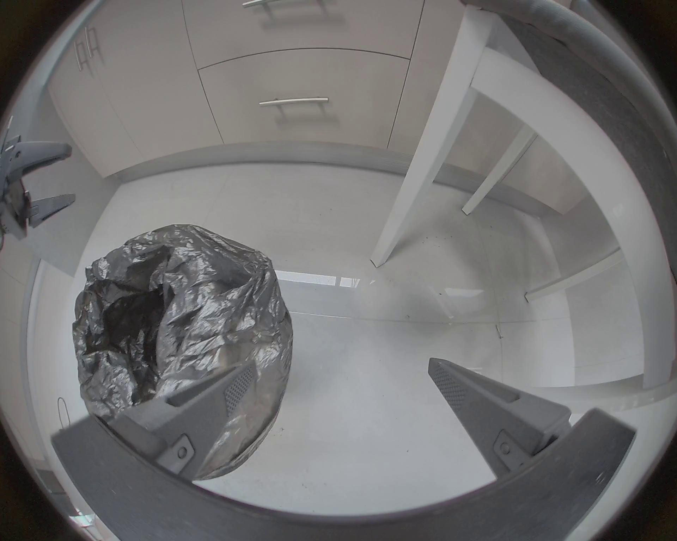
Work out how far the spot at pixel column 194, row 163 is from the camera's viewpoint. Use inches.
20.0 in

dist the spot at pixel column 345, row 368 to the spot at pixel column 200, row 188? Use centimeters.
67.1 cm

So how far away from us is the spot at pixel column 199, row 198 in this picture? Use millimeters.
463 mm

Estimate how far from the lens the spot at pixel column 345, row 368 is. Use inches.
12.5 in

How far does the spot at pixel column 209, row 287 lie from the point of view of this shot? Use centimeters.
10.0 cm

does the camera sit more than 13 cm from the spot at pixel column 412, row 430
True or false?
true

